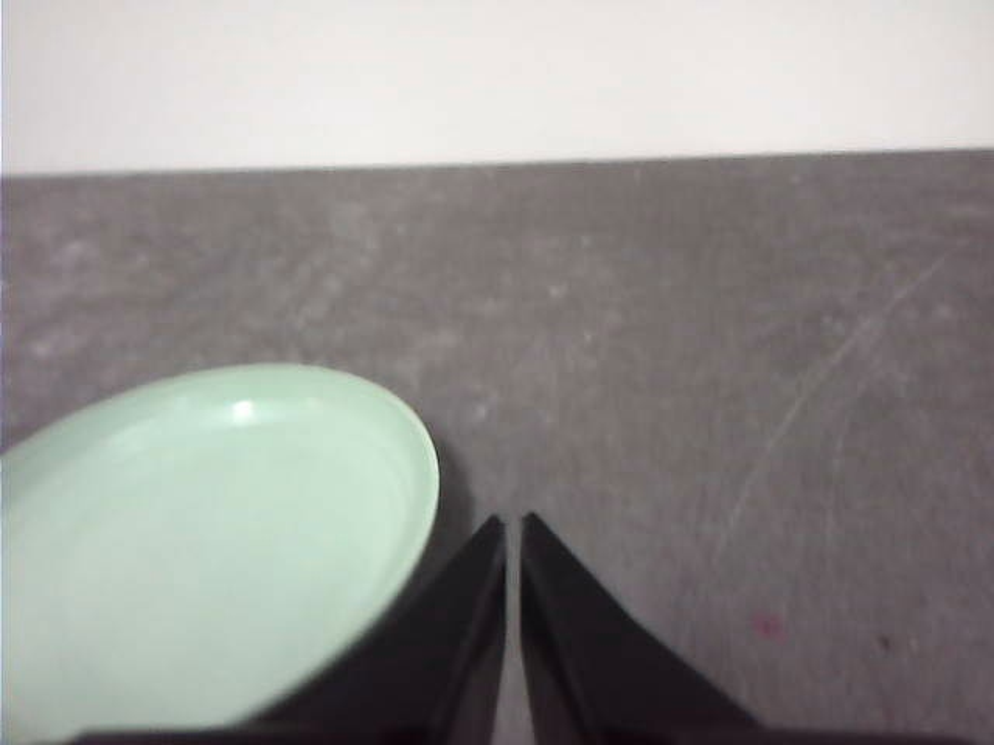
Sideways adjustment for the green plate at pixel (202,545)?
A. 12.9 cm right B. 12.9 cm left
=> B.
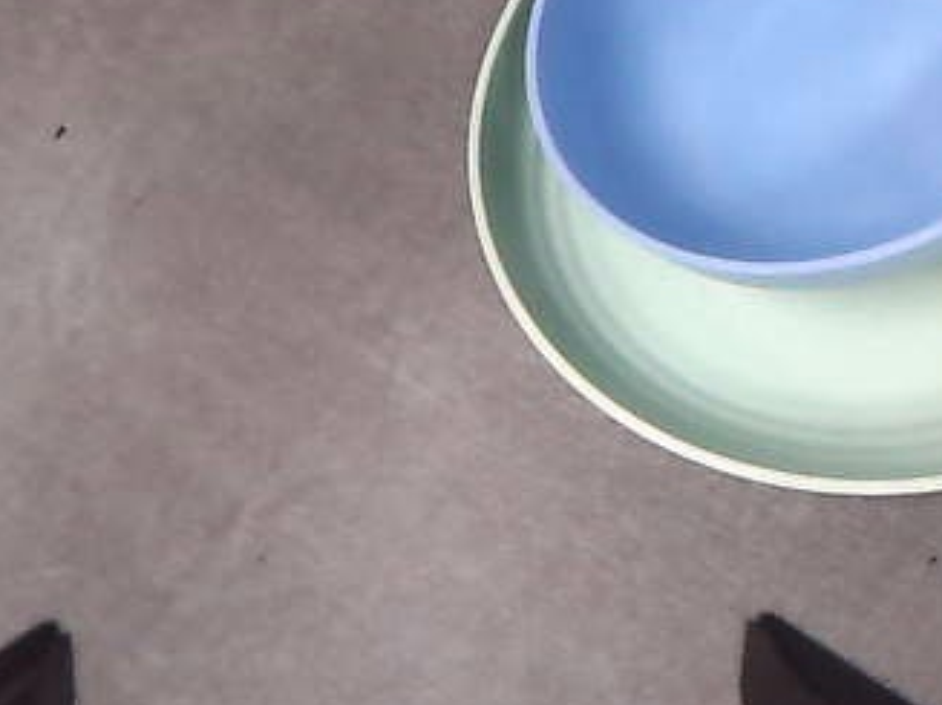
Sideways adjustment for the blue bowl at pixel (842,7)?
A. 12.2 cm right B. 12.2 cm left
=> A.
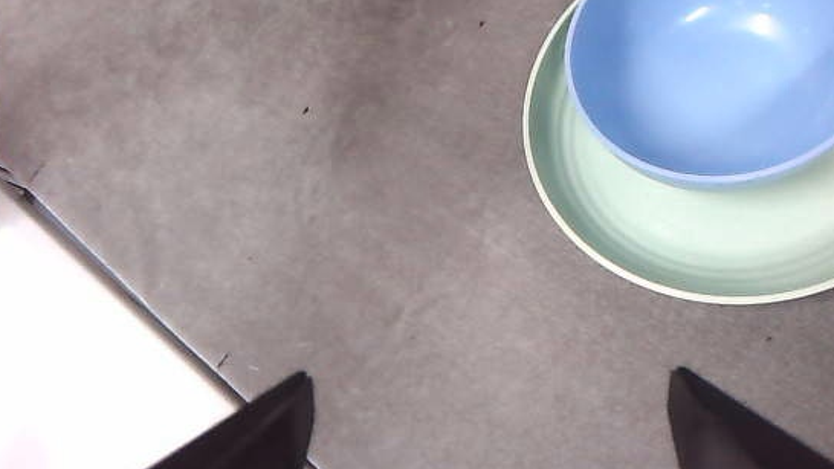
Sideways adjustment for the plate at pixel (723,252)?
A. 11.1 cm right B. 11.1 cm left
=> A.
